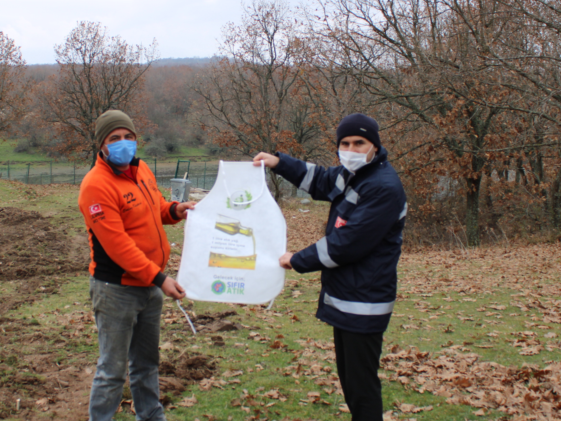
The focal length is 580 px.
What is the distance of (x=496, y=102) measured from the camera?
1849 centimetres

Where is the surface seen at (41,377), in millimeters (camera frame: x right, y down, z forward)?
(-2402, 1670, 5684)

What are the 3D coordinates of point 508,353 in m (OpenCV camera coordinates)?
(2.74, 1.73, 7.26)

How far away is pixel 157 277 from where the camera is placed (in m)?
3.93

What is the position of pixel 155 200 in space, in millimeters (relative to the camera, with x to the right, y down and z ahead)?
(-940, -79, 4298)

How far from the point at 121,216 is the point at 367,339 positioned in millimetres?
1823

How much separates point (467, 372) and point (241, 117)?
31181 mm

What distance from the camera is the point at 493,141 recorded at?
20026 mm

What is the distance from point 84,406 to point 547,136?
55.6 feet

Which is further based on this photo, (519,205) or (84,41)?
(84,41)

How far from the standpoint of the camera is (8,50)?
3652cm

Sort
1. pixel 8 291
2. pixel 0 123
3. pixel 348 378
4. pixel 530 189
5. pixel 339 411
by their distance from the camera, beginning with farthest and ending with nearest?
1. pixel 0 123
2. pixel 530 189
3. pixel 8 291
4. pixel 339 411
5. pixel 348 378

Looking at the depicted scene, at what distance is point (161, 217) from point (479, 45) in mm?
15926

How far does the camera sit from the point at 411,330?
8282 millimetres

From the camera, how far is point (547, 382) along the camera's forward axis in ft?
19.4

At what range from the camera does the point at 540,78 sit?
1683 centimetres

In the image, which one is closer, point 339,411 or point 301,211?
point 339,411

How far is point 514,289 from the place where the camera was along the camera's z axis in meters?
11.6

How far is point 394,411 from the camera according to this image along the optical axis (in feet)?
17.2

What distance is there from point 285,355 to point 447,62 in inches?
522

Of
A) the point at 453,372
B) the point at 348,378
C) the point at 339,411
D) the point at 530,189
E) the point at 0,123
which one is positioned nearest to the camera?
the point at 348,378

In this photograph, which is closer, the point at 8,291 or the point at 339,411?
the point at 339,411

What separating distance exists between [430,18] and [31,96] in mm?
31689
